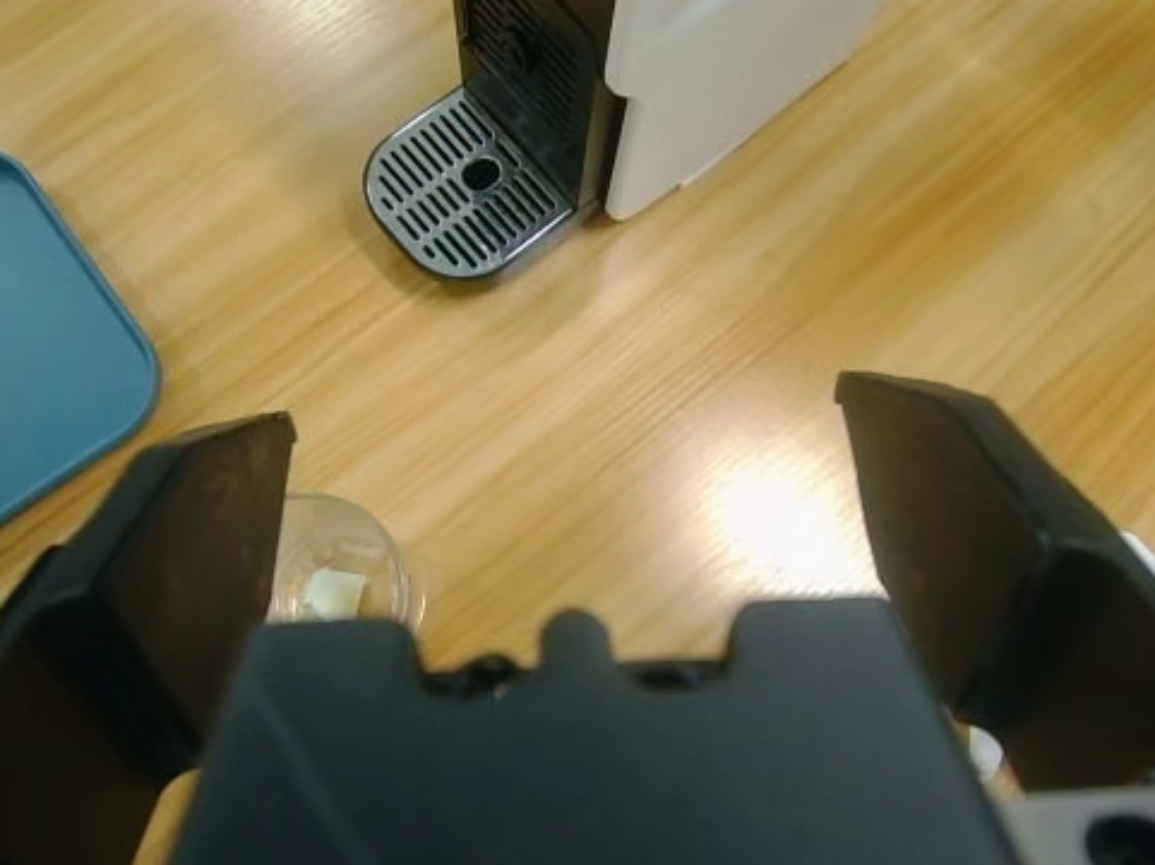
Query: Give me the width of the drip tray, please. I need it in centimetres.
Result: 7 centimetres
